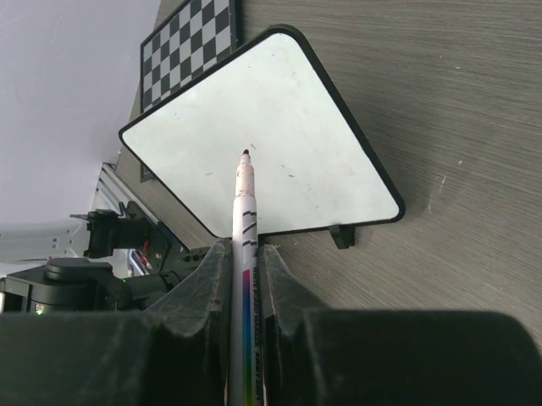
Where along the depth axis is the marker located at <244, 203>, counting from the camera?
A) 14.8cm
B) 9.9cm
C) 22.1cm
A) 14.8cm
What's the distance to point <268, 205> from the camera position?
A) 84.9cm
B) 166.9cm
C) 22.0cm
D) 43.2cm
D) 43.2cm
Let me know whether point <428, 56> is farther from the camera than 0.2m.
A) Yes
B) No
A) Yes
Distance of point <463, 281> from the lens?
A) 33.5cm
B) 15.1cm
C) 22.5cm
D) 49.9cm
A) 33.5cm
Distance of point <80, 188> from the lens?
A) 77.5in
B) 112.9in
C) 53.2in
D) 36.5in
D) 36.5in
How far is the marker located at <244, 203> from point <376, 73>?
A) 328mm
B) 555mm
A) 328mm
